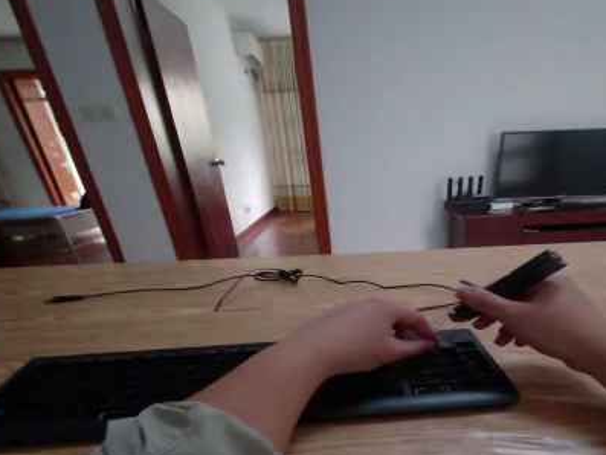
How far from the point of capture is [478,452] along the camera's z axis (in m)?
0.26

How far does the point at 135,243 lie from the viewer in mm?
2950

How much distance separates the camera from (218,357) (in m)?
0.42

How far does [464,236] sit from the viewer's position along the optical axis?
99.42 inches

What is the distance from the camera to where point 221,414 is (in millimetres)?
227

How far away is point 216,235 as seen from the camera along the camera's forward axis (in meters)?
3.23

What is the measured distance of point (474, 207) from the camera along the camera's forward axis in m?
2.55

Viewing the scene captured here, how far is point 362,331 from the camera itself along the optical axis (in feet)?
1.07
